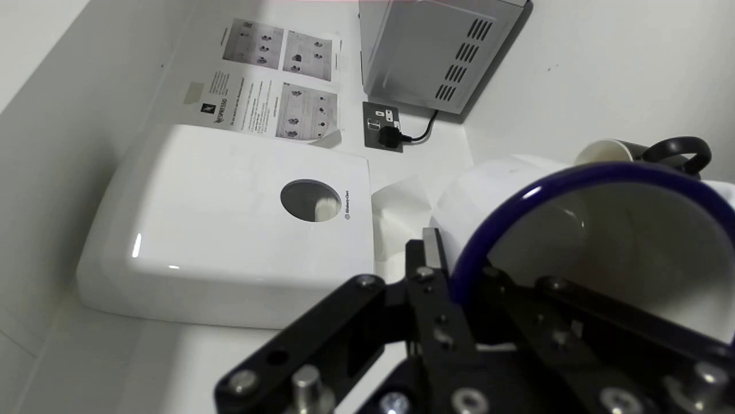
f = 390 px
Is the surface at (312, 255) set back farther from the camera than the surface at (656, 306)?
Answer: yep
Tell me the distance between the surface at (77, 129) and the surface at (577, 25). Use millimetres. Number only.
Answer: 708
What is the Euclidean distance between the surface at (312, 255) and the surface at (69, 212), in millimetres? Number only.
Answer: 292
